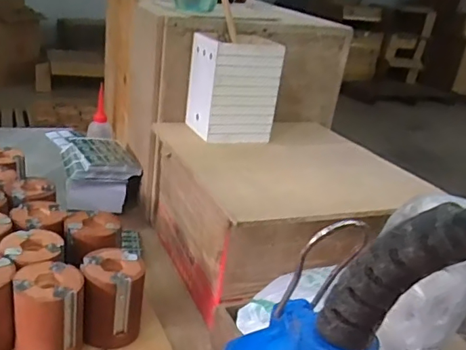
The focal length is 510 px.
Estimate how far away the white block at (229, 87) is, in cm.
79.3
